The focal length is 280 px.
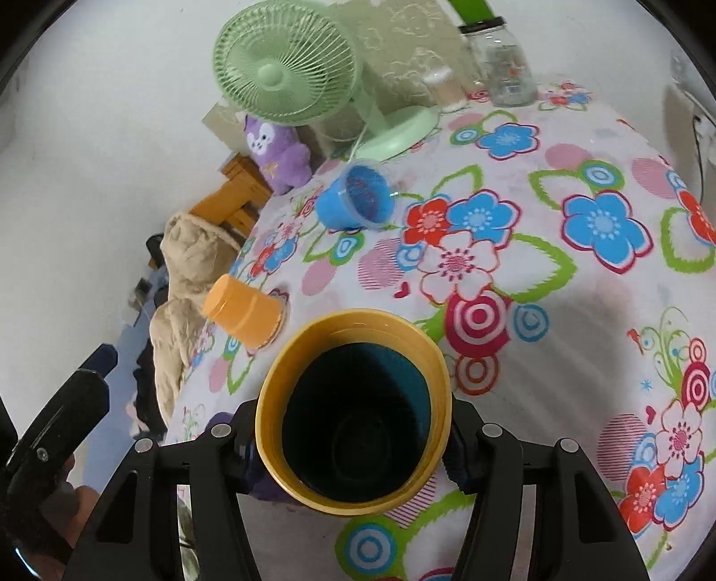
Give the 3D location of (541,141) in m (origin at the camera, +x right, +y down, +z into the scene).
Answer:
(0.207, -0.173, 0.229)

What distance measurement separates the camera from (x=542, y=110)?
256 millimetres

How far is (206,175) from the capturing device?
2.294ft

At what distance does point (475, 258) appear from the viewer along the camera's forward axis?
20.6cm

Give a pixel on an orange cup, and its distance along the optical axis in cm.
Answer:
[244, 313], 27.6 cm

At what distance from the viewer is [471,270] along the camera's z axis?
201 mm

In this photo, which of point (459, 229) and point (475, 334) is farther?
point (459, 229)

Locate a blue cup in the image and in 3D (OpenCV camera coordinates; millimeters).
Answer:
[357, 196], at (-1, -106, 300)

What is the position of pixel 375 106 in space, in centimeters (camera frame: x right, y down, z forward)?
(3.1, -31.4, 39.4)

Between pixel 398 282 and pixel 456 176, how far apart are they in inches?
5.81

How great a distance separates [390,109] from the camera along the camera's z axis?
479 millimetres

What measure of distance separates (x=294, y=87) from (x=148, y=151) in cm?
70.0

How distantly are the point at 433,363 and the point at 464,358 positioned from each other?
99 millimetres

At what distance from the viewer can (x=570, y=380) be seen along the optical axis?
0.384 ft

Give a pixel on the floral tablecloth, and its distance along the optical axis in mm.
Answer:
[561,313], 141 mm

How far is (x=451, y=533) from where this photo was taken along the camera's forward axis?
10.5 centimetres

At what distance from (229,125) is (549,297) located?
2.422 feet

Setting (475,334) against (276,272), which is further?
(276,272)

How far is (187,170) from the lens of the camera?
2.246ft

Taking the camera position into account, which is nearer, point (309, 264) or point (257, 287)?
point (309, 264)
